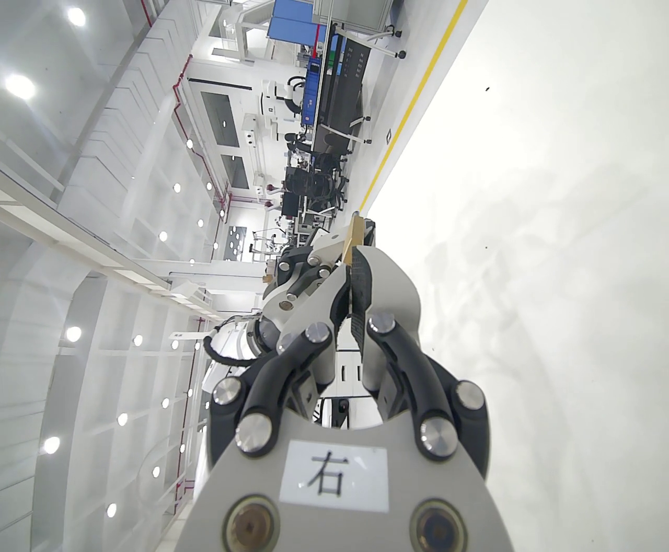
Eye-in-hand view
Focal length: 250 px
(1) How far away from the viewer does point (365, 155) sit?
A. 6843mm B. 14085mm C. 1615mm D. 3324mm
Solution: D.
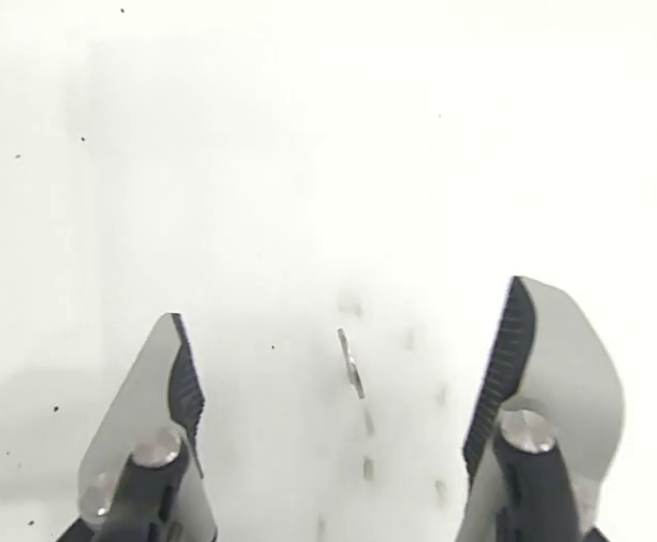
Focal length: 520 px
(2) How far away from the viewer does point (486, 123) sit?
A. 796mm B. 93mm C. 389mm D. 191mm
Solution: D.
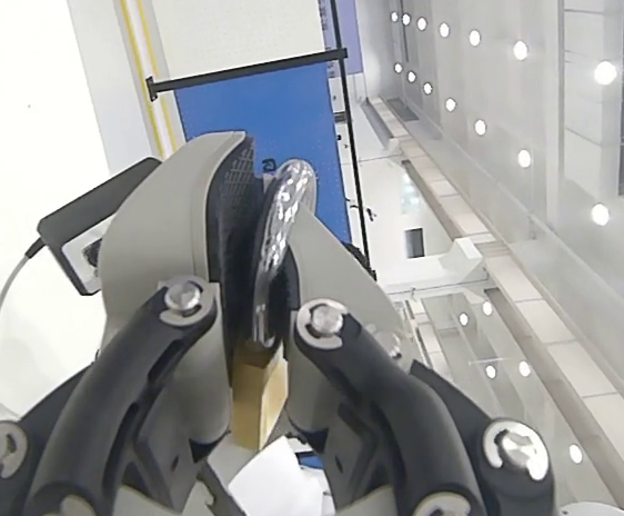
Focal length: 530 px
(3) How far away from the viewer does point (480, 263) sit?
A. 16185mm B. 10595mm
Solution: B.
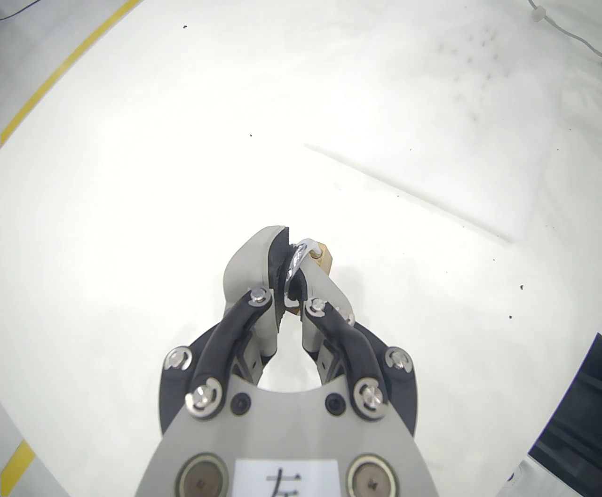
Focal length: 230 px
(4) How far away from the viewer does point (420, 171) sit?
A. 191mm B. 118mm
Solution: A.
